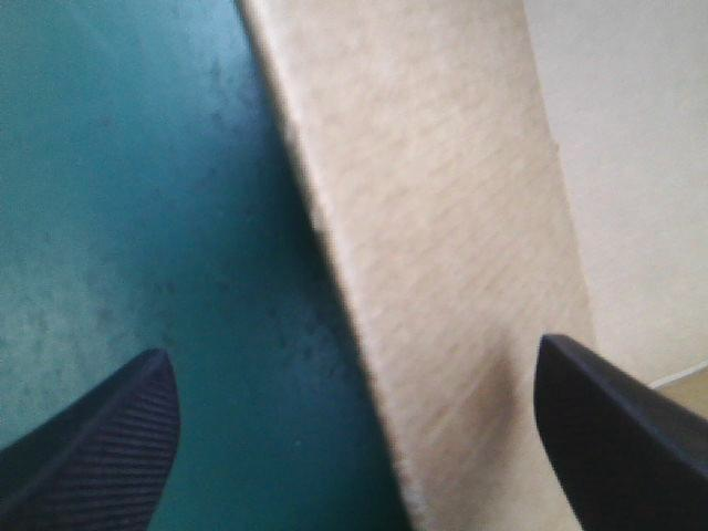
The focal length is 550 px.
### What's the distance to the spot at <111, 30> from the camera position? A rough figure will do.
18cm

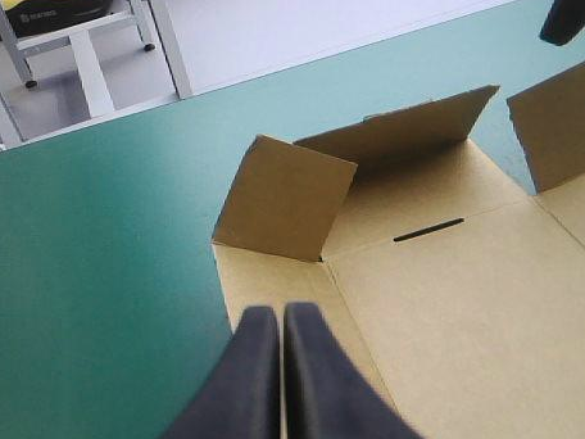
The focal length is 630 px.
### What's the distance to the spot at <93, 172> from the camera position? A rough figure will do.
68cm

